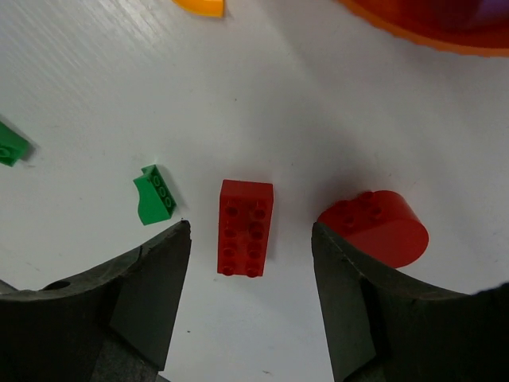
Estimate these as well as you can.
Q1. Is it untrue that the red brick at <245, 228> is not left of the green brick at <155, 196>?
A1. no

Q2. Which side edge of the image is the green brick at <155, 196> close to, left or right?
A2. left

